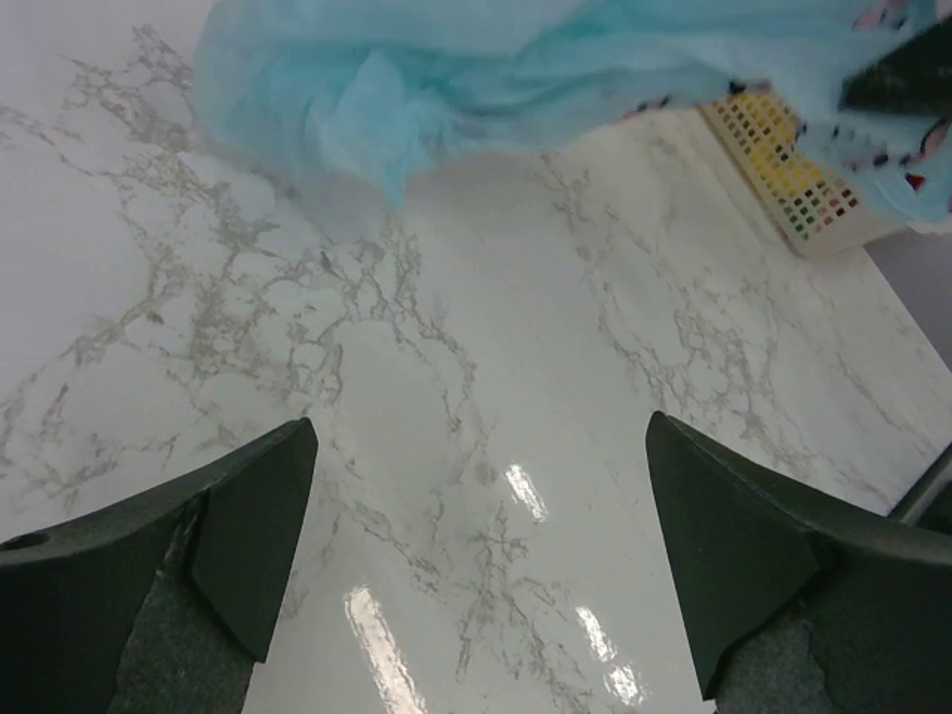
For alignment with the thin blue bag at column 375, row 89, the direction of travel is left.
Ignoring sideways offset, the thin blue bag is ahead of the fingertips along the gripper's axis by 0.180 m.
